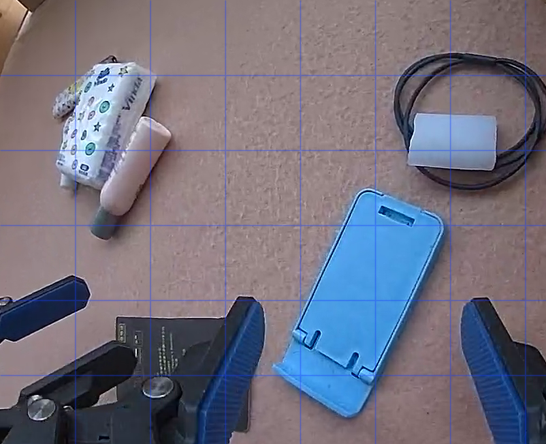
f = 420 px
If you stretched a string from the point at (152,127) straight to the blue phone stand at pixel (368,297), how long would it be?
142 mm
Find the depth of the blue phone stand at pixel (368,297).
144 mm
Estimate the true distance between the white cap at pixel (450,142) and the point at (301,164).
66 mm
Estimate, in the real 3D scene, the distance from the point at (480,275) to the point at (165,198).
161 mm
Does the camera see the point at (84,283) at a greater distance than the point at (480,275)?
yes
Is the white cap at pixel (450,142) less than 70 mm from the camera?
no
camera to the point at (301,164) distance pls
176 mm
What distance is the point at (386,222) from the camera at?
146 mm
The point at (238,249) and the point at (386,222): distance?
70 mm
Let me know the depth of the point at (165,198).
221 mm
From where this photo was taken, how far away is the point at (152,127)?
214 mm
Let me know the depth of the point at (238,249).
186 mm
